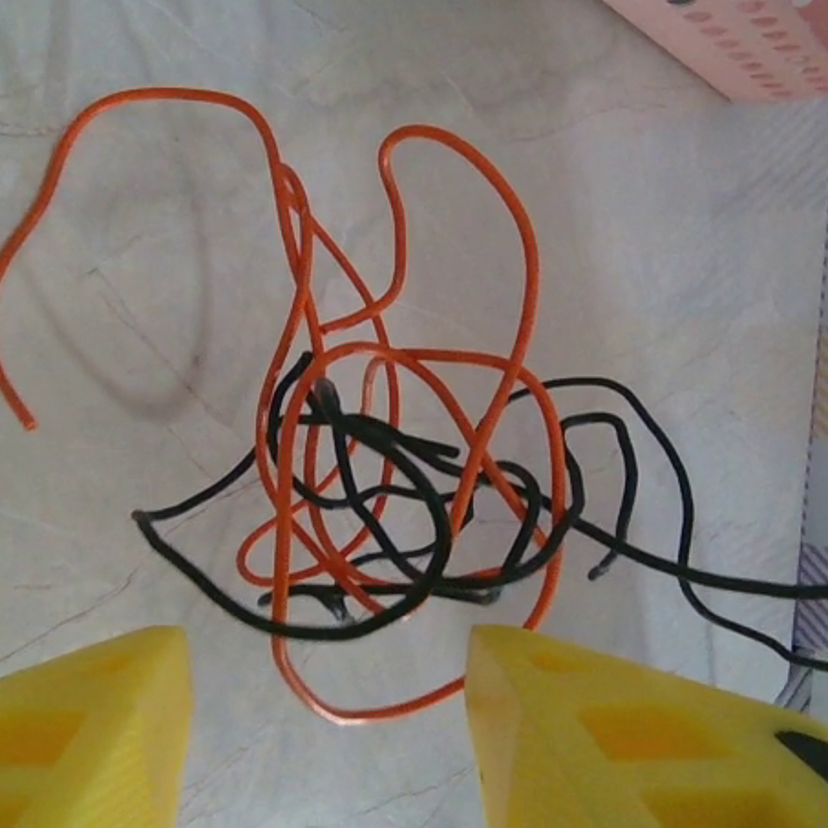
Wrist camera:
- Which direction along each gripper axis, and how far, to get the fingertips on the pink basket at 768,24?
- 14.3 centimetres right; 7.8 centimetres up; 18.8 centimetres forward.
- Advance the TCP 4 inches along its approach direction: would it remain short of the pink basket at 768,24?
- Yes.
